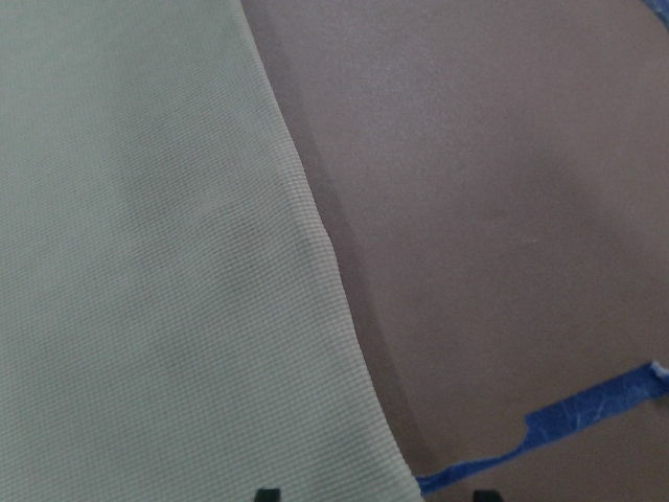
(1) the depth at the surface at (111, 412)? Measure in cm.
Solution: about 18.2 cm
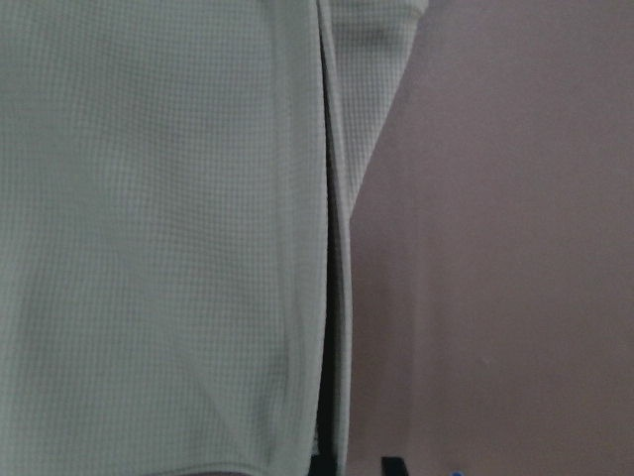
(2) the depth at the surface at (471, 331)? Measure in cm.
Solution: about 18.0 cm
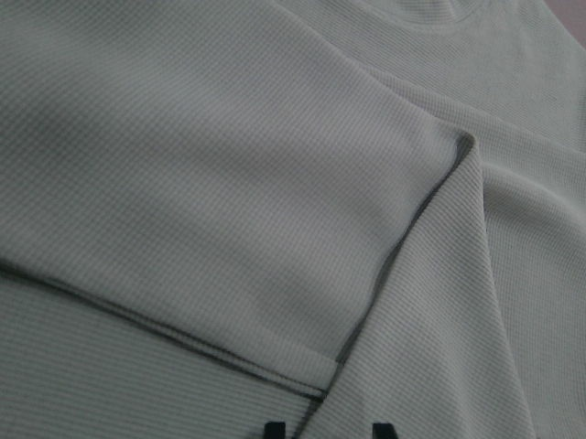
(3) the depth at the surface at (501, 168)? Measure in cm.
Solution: about 22.5 cm
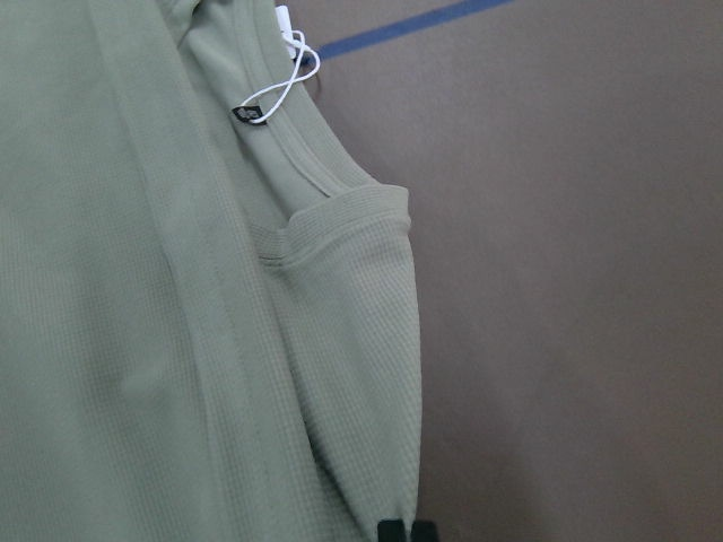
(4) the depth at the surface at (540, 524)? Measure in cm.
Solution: about 21.3 cm
